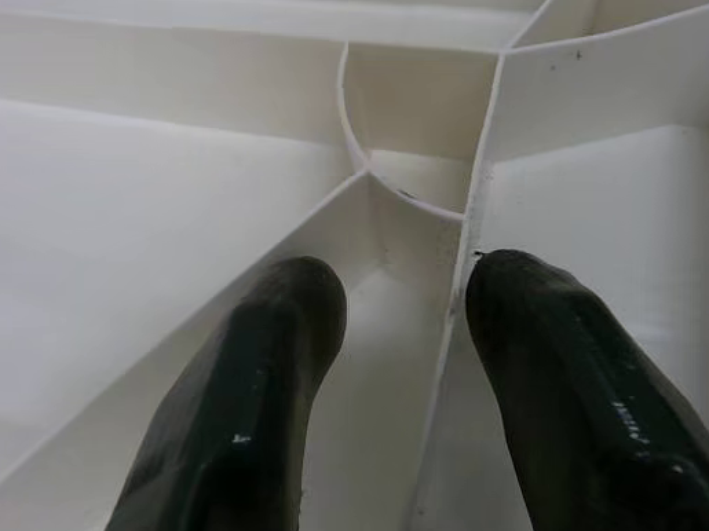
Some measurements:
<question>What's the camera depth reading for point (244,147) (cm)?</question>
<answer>16.2 centimetres.</answer>
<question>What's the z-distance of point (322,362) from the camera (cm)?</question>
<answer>8.9 centimetres.</answer>
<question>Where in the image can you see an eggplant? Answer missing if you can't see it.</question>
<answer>missing</answer>
